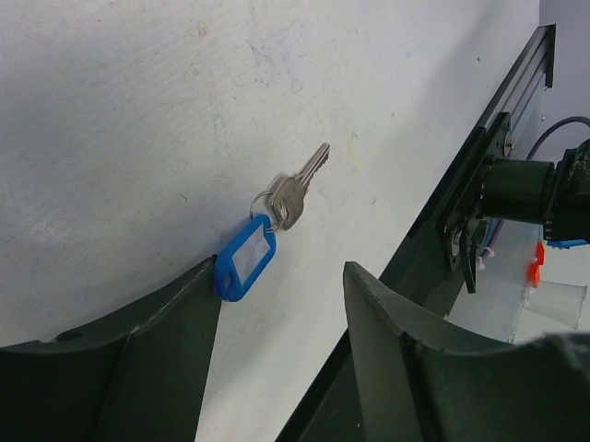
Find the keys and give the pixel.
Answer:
[300,189]

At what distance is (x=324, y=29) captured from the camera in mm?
175

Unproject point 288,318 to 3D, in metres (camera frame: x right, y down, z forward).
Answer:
(-0.003, 0.050, 0.193)

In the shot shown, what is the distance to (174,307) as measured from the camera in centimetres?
9.5

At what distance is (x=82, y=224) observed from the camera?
0.112 meters

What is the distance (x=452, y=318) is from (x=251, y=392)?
0.982 feet

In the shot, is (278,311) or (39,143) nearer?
(39,143)

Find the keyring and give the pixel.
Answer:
[245,259]

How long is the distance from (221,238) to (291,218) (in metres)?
0.041

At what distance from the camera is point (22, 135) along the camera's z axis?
3.82 inches

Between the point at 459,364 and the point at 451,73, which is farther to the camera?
the point at 451,73

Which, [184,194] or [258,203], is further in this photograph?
[258,203]

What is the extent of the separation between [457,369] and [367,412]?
66mm

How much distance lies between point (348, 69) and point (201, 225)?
0.118 m

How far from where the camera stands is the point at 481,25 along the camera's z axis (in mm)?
319

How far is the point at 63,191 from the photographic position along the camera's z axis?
10.6 cm

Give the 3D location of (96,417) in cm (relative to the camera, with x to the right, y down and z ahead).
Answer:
(-3.4, 3.4, 6.2)

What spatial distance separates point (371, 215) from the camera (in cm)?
23.7

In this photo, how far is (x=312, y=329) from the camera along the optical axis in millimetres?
212
